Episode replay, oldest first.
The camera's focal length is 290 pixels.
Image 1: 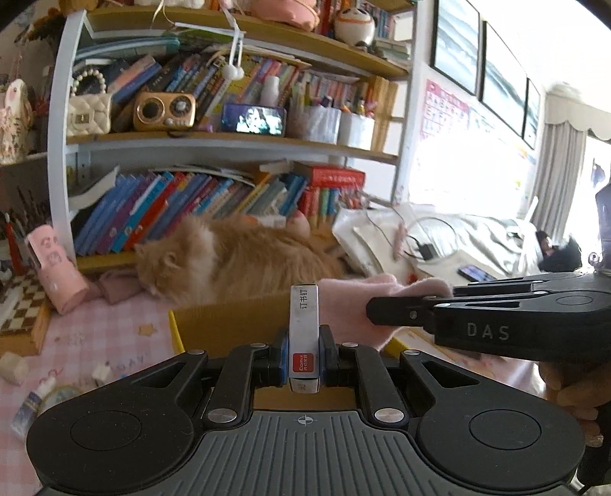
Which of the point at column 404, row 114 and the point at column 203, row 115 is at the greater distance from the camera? The point at column 404, row 114
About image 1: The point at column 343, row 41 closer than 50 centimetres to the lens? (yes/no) No
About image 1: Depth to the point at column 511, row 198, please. Around 215.0 centimetres
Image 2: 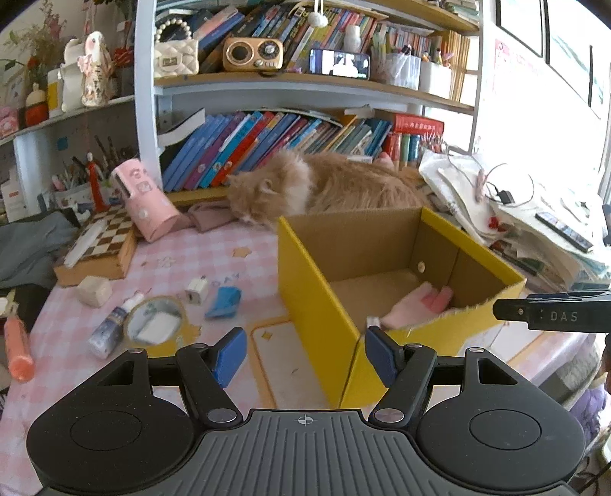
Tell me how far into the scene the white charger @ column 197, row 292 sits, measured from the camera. Around 36.6 centimetres
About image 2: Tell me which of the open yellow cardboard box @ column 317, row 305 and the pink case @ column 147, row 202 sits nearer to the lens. The open yellow cardboard box
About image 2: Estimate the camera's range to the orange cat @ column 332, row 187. Around 54.0 centimetres
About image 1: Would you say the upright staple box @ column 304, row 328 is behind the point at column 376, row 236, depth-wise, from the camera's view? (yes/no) No
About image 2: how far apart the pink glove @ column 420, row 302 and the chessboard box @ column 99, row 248 Around 53.0 centimetres
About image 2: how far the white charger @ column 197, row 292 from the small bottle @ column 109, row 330 Around 13.3 centimetres
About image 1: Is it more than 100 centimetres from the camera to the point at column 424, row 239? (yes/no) No
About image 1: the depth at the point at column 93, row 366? Around 32.5 centimetres
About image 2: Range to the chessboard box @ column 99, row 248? Around 40.4 centimetres
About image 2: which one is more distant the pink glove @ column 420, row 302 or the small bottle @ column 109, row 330 The pink glove
